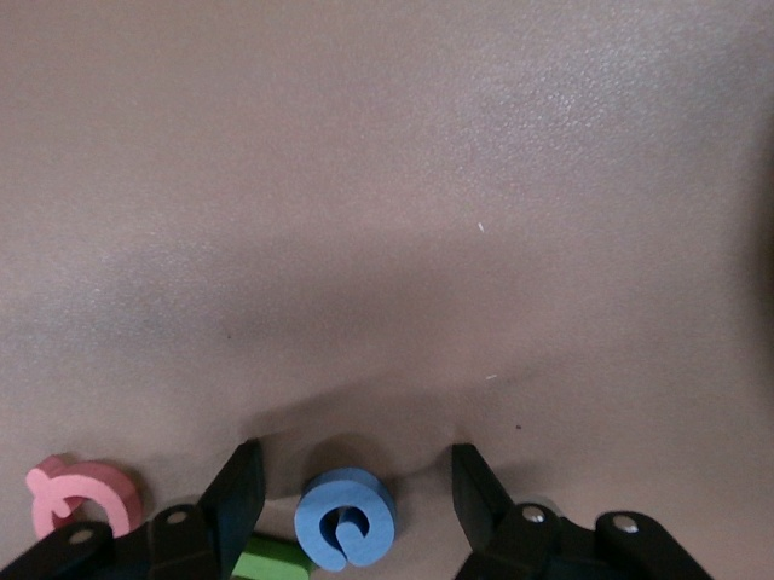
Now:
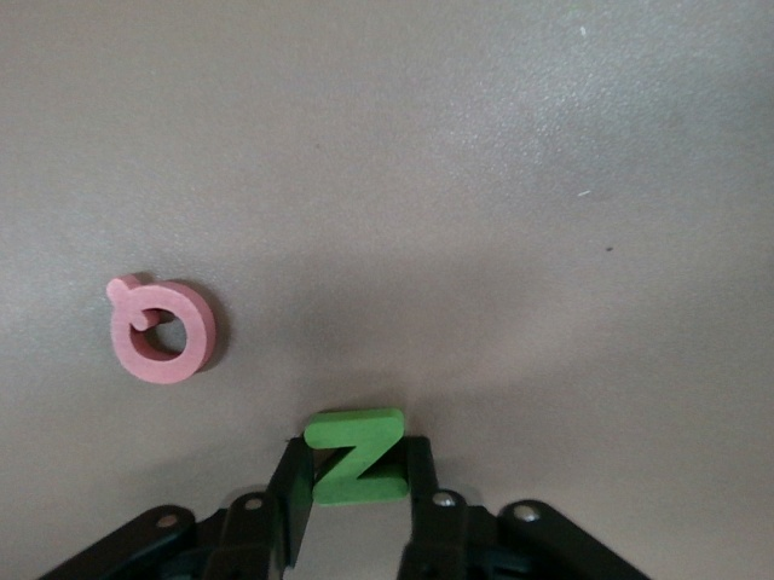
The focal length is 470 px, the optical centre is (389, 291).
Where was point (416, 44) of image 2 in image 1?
[319, 237]
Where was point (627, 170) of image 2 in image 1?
[532, 352]
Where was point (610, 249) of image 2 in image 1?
[521, 425]
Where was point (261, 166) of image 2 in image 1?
[175, 353]
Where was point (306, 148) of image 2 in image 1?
[218, 336]
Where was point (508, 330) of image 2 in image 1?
[426, 502]
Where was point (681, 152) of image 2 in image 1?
[584, 334]
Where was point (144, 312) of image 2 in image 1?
[65, 500]
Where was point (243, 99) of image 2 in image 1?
[153, 291]
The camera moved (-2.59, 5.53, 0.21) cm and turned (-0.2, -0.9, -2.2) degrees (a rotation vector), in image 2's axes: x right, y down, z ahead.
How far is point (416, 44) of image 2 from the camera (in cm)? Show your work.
Same point in image 1: (319, 237)
Lens distortion: small
Corrected for the turn = (319, 237) rotated by (0.2, 0.9, 2.2) degrees = (329, 233)
Parallax in y = 233 - 44 = 189 px
Pixels from centre = 233 - 291 = -58 px
Depth = (focal length · move down - pixels from centre · move ahead) / parallax = (470 · 5.53 - (-58) · 0.21) / 189 = (2599.1 - (-12.18)) / 189 = 2611.28 / 189 = 13.8 cm
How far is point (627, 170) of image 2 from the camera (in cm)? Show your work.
Same point in image 1: (532, 352)
Lens distortion: small
Corrected for the turn = (532, 352) rotated by (0.2, 0.9, 2.2) degrees = (538, 356)
Parallax in y = 356 - 170 = 186 px
Pixels from centre = 356 - 291 = 65 px
Depth = (focal length · move down - pixels from centre · move ahead) / parallax = (470 · 5.53 - 65 · 0.21) / 186 = (2599.1 - 13.65) / 186 = 2585.45 / 186 = 13.9 cm
